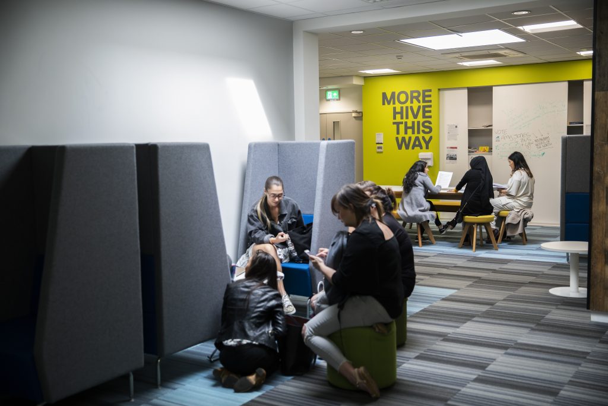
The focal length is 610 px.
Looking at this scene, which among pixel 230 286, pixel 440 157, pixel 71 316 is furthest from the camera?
pixel 440 157

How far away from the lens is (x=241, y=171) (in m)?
6.18

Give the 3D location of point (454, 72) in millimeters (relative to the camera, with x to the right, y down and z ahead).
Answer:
(3031, -2630, 12305)

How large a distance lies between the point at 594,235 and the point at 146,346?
3.63 metres

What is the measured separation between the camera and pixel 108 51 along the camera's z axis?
471 centimetres

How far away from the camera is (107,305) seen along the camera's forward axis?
361 centimetres

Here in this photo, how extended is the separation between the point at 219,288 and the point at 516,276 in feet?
13.3

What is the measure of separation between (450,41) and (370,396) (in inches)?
256

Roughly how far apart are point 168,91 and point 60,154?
2.07 m

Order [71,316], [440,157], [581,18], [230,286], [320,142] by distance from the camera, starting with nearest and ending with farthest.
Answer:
[71,316], [230,286], [320,142], [581,18], [440,157]

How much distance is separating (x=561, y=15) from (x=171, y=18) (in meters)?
4.56

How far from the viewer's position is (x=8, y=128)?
13.2 ft

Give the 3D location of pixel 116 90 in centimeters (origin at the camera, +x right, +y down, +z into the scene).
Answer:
(-147, -88, 479)

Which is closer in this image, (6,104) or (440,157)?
(6,104)

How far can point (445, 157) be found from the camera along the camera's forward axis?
41.2ft

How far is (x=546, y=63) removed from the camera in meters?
11.4

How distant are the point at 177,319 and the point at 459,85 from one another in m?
9.62

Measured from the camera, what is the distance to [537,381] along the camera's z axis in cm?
395

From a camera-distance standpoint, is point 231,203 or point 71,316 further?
point 231,203

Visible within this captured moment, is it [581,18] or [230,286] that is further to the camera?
[581,18]

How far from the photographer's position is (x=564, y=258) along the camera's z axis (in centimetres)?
795

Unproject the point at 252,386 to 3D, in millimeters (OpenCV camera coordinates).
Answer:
(-327, 1155, 3848)

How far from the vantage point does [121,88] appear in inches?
190
